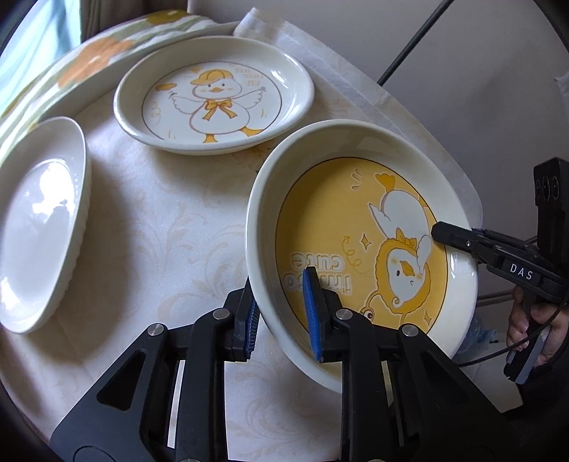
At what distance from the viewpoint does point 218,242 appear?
13.2 centimetres

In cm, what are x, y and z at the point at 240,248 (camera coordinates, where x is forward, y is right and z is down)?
(13.6, -2.8, 1.9)

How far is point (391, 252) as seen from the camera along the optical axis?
0.496 ft

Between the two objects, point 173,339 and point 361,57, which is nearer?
point 173,339

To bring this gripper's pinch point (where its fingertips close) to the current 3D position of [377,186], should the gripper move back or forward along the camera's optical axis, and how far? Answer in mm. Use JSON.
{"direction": "forward", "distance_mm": 36}

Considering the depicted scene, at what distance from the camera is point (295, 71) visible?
0.181 metres

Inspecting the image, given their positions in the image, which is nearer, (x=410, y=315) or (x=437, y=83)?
(x=410, y=315)

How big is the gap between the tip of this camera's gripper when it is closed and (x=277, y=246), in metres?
0.018

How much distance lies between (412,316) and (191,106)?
0.825 ft

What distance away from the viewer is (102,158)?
0.398 feet

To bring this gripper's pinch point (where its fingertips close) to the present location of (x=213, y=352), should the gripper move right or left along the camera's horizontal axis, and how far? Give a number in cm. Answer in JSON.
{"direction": "left", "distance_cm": 2.3}

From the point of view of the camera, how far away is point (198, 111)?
0.525 ft

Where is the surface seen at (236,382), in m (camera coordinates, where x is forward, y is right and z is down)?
(0.107, -0.030, 0.104)

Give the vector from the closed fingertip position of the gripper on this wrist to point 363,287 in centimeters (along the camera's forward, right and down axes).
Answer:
(0.8, 5.4, 1.3)

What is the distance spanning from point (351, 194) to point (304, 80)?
0.119 metres

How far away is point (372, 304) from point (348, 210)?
0.230 feet

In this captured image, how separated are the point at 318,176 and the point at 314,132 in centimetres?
3.5

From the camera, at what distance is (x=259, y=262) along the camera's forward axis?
102 millimetres

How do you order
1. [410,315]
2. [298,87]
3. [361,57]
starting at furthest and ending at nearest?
[361,57] → [298,87] → [410,315]

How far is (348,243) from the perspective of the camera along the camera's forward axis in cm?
14.7

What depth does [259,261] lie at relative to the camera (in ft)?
0.337

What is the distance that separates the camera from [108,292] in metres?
0.099

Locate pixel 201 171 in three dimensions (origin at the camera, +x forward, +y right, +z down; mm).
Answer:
(145, -59, -33)

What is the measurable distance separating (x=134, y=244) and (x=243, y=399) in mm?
122

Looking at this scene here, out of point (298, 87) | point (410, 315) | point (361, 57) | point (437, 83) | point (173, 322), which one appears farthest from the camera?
point (361, 57)

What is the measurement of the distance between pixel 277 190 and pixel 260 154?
0.167 feet

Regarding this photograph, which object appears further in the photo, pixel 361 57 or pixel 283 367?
pixel 361 57
